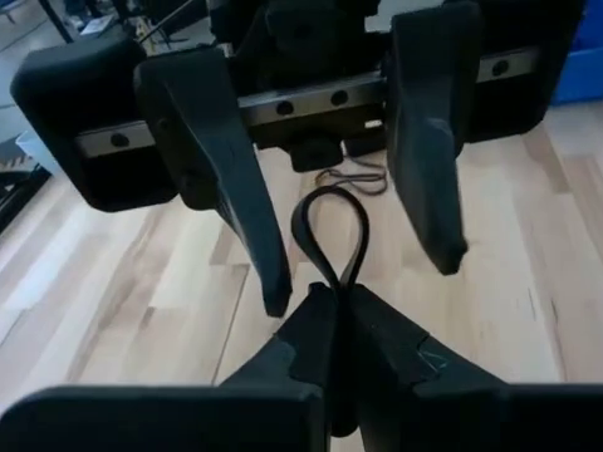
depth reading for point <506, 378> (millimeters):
241
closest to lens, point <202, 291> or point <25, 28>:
point <202, 291>
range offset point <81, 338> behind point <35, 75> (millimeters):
227
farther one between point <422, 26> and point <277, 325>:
point <277, 325>
